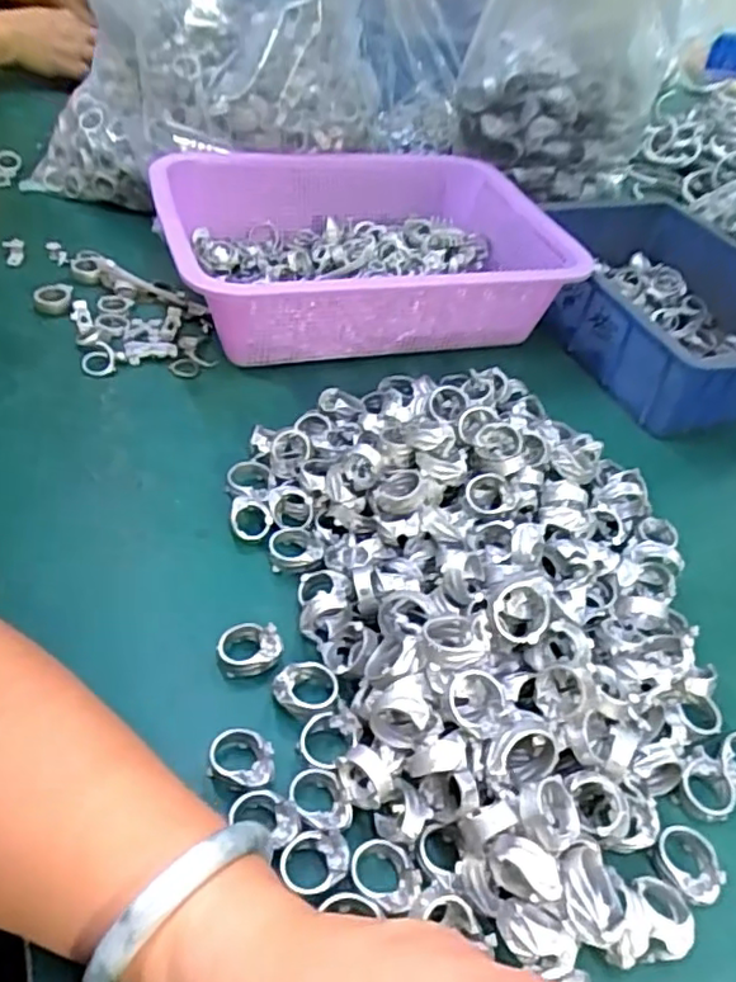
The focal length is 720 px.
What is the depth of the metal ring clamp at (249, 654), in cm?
34.6
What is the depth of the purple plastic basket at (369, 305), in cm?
58.3
